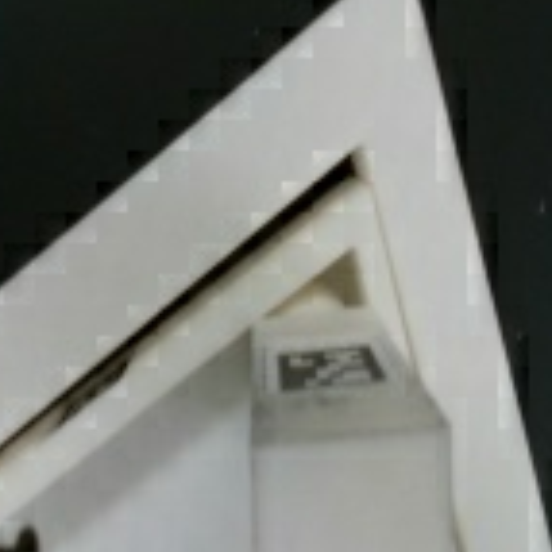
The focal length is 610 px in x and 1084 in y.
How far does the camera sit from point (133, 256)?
0.154m

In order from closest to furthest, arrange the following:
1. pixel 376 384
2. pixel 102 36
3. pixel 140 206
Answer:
pixel 376 384
pixel 140 206
pixel 102 36

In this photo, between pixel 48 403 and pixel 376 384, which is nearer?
pixel 376 384

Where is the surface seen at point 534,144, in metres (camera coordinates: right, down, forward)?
(0.075, -0.022, 0.180)

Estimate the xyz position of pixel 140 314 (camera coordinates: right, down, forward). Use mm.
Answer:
(-35, 6, 155)

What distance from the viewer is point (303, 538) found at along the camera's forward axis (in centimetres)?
9.6

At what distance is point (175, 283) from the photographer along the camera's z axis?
15.4 cm

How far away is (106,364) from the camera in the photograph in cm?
16.1

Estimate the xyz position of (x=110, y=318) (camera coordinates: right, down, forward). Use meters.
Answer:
(-0.043, 0.006, 0.155)

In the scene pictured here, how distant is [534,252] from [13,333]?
0.147 m

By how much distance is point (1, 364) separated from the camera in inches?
6.14

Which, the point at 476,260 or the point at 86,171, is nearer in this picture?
the point at 476,260

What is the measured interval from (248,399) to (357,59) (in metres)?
0.066

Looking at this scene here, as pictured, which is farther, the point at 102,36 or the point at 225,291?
the point at 102,36

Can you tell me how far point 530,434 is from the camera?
188 millimetres

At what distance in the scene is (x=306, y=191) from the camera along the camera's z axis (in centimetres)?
15.7

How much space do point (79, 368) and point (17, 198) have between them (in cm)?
4.3

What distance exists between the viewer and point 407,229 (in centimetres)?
15.3

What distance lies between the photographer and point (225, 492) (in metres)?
0.185

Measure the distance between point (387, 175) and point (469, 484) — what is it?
1.94 inches

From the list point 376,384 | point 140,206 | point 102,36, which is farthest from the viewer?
point 102,36

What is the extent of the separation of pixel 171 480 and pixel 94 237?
0.173 ft

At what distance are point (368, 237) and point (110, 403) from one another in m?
0.070
